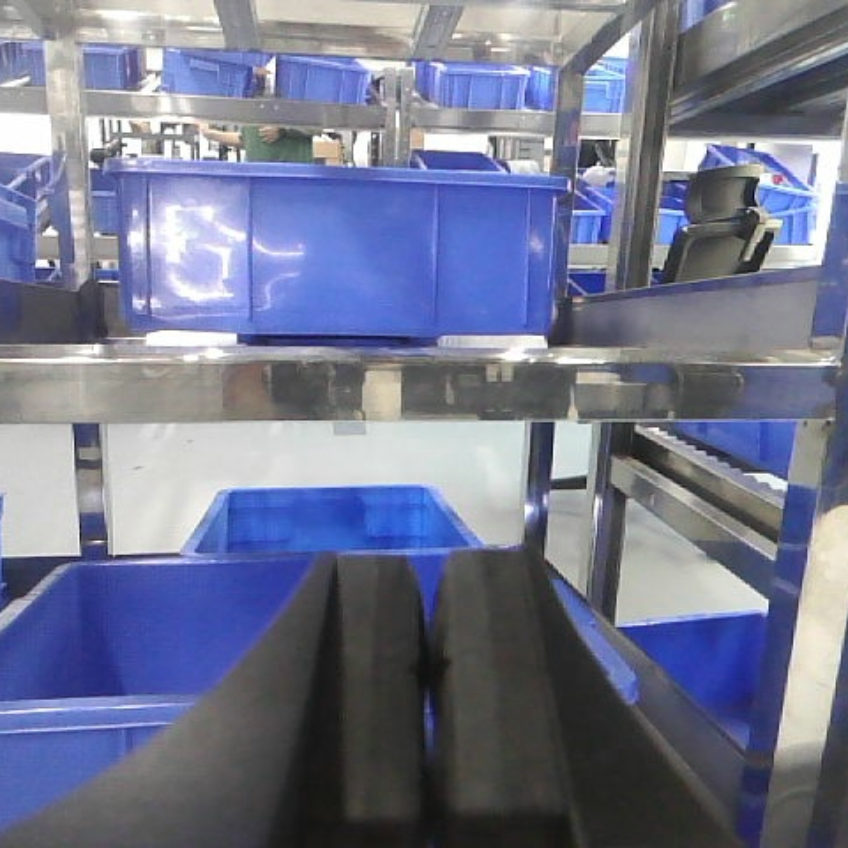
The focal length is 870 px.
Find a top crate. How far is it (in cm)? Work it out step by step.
Pixel: (345, 248)
Opposite edges: (121, 245), (554, 260)
Span in the image = √((554 - 121)² + (260 - 245)²) = 433 px
True span ≈ 42.7 cm
Distance = focal length × true span / span in the image = 870 × 42.7 / 433 = 85.8 cm
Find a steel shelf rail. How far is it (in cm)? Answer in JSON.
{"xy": [327, 378], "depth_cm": 49.5}
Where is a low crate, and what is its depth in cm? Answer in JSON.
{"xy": [80, 709], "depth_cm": 53.5}
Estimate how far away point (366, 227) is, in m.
0.868
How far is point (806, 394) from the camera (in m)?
0.536
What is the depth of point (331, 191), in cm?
85.9
